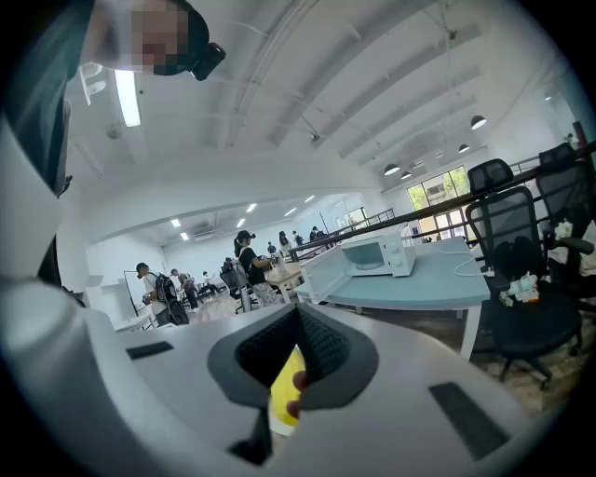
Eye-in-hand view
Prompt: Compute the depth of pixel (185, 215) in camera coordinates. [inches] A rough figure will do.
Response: 80

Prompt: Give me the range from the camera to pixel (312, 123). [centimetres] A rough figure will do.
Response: 304

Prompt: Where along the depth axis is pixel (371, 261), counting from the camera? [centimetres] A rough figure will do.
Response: 92

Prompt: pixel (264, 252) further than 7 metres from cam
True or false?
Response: false

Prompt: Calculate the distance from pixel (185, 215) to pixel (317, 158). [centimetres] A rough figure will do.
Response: 399

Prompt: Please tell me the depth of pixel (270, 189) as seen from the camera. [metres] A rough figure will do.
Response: 3.01

